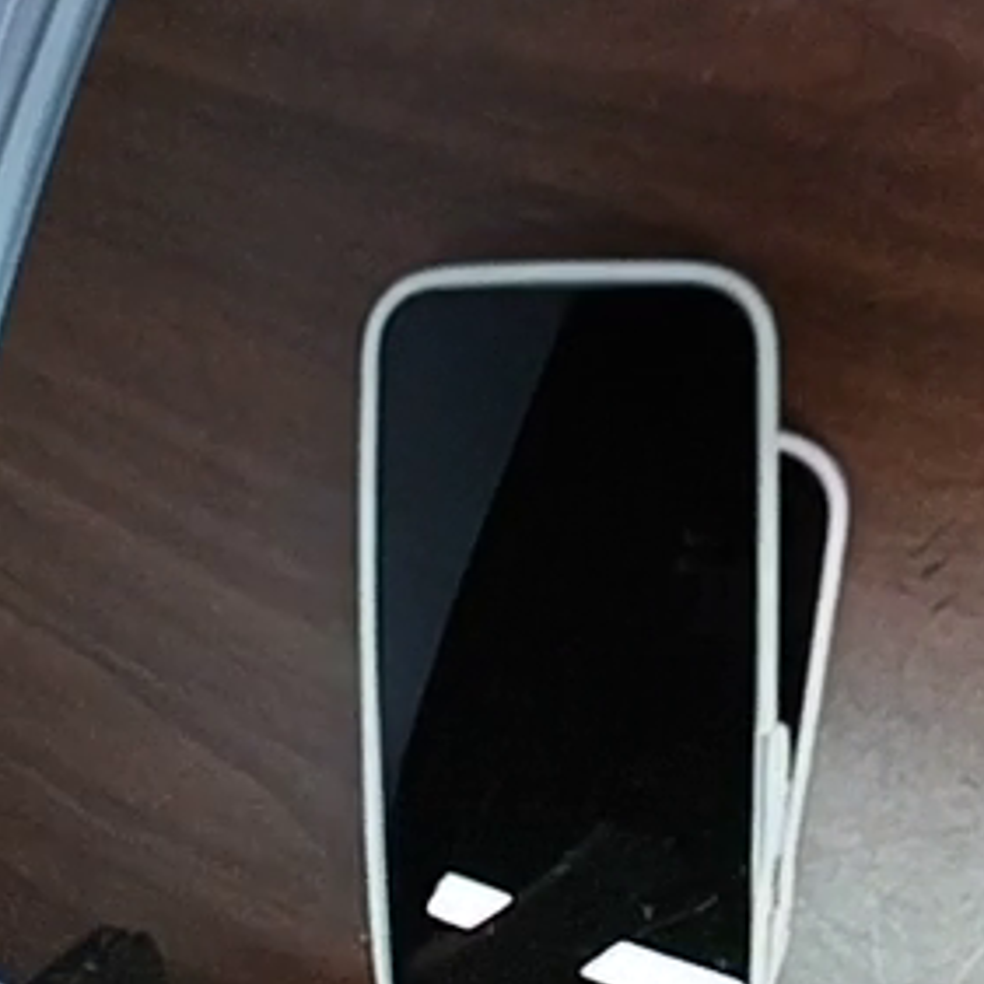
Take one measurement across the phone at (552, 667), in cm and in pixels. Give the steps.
Actual span ≈ 7.5 cm
Edges: (362, 667), (775, 667)
Apparent span = 775 − 362 = 413 px
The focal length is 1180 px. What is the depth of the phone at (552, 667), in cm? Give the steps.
Distance from the camera = focal length × actual span ÷ apparent span = 1180 × 7.5 ÷ 413 = 21.4 cm
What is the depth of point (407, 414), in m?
0.21
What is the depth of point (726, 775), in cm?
20.3
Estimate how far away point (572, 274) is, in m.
0.21
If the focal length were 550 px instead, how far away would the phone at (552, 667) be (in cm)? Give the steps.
Distance from the camera = focal length × actual span ÷ apparent span = 550 × 7.5 ÷ 413 = 10.0 cm
